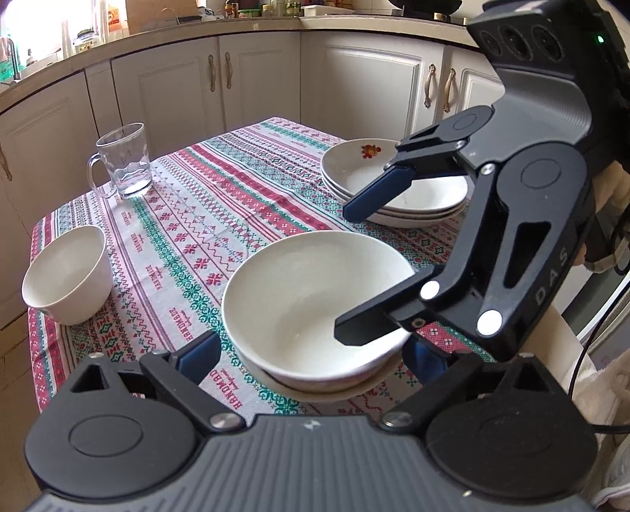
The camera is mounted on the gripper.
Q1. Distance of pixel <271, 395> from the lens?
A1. Looks like 0.188 m.

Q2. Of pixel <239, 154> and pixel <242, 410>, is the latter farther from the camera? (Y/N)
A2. N

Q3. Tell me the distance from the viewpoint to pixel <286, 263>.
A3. Close to 0.195 m.

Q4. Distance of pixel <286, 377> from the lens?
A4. Approximately 0.121 m.

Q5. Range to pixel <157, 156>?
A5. It's 0.870 m away.

